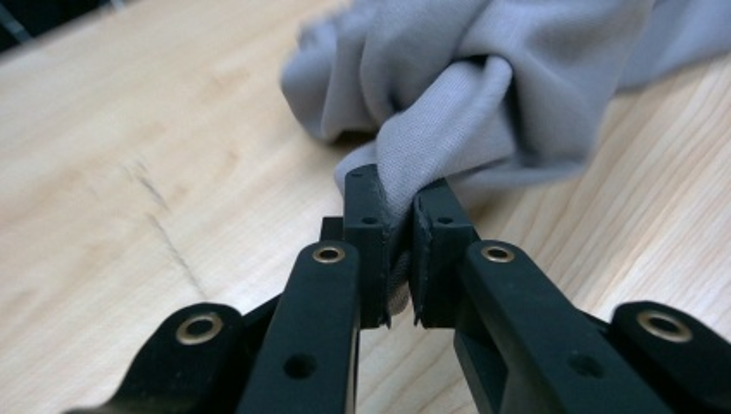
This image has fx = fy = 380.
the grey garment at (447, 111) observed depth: 4.2 in.
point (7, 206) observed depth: 8.4 in.
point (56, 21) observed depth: 61.7 in.
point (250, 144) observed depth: 8.6 in.
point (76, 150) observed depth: 9.2 in.
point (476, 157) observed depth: 4.6 in.
